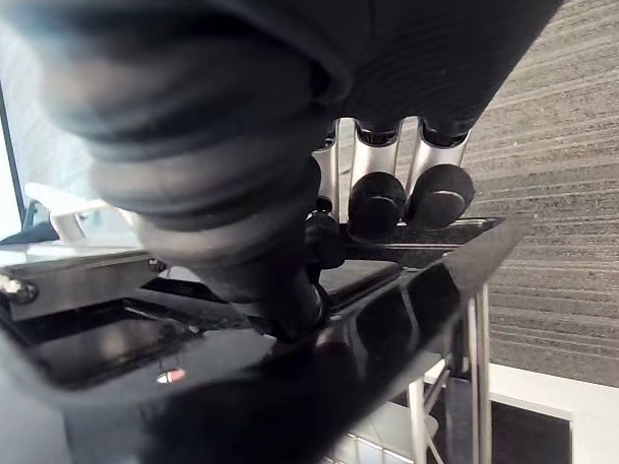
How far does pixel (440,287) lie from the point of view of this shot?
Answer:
10.8 cm
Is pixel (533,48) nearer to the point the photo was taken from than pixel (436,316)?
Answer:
No
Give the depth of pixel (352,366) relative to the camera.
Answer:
7.8 cm
